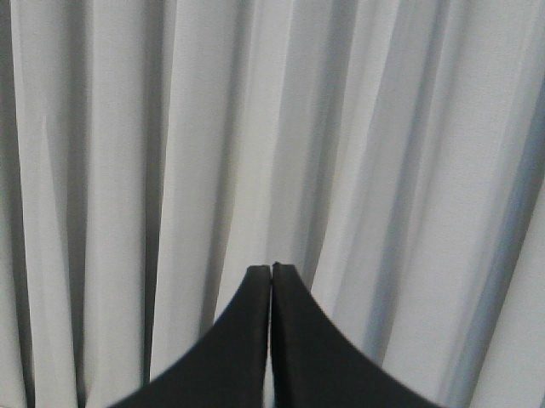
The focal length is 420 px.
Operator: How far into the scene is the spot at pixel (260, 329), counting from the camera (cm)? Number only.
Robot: 8.3
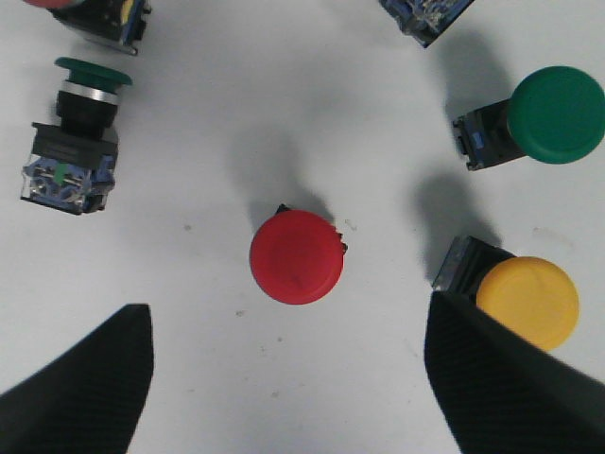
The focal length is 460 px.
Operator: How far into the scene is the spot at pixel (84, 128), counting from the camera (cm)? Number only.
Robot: 23.9
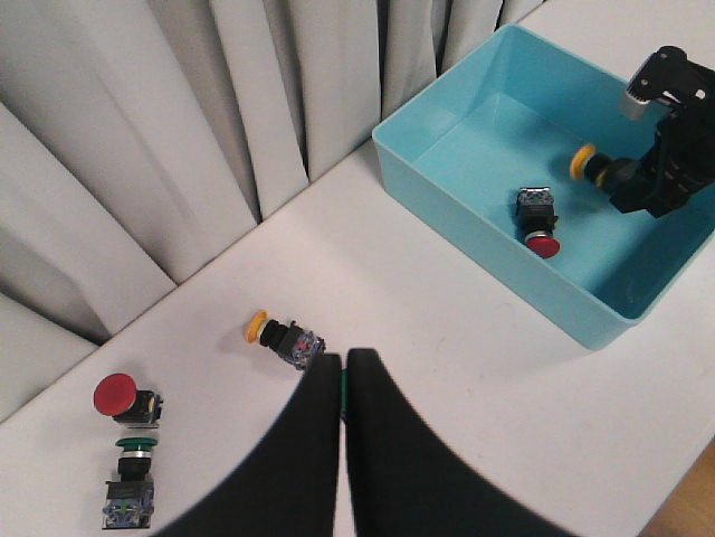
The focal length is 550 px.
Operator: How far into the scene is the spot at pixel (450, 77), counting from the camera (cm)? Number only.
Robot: 62.3
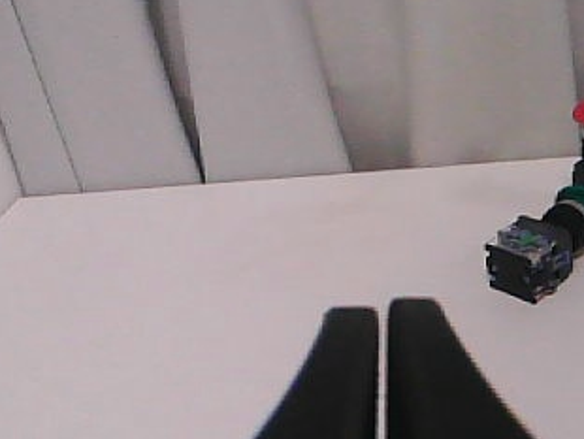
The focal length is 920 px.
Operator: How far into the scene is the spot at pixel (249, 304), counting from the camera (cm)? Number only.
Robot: 56.5
